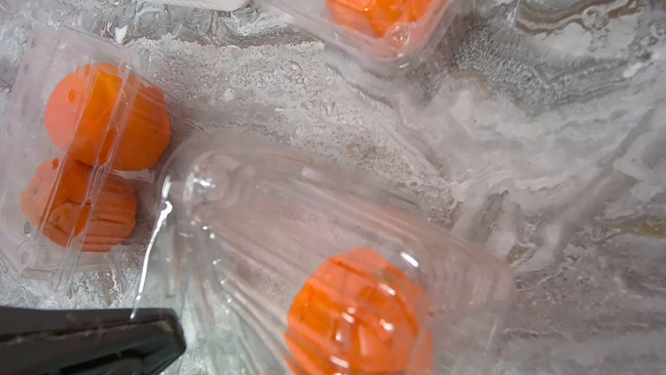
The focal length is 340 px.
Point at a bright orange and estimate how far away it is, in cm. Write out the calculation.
Location: (85, 96)
Opposite edges: (87, 164), (133, 73)
Apparent size = √((133 - 87)² + (164 - 73)²) = 102 px
Physical size ≈ 6.6 cm
Distance from the camera = focal length · physical size / apparent size = 340 · 6.6 / 102 = 22.0 cm
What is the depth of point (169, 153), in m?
0.293
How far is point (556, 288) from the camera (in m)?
0.158
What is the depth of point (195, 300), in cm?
25.9
